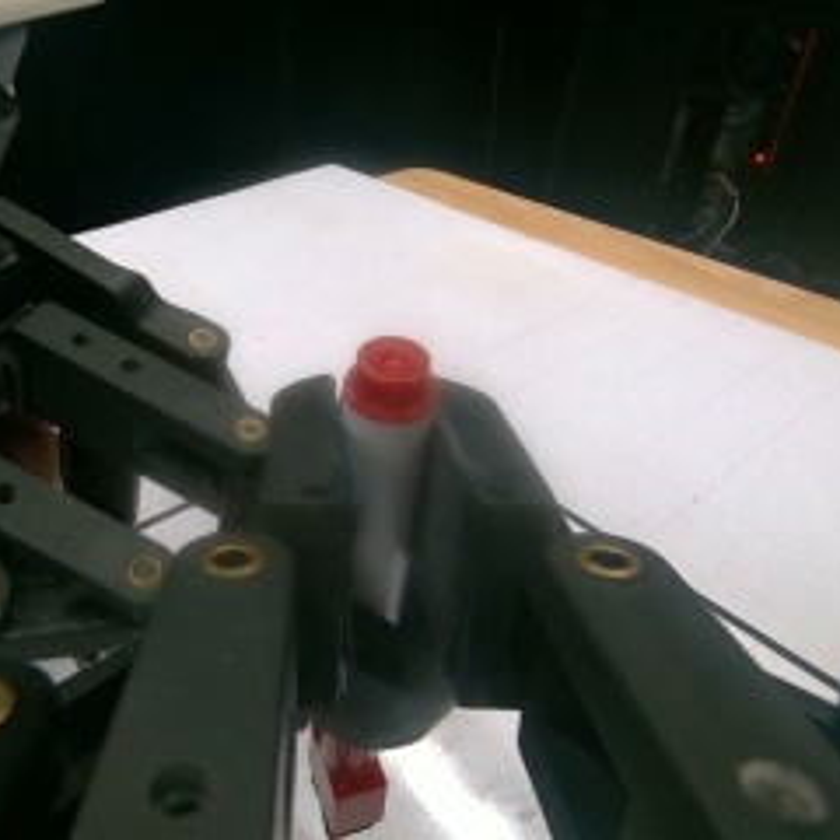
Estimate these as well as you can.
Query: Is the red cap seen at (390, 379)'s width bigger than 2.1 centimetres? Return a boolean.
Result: false
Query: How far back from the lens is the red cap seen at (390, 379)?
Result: 9.1 centimetres
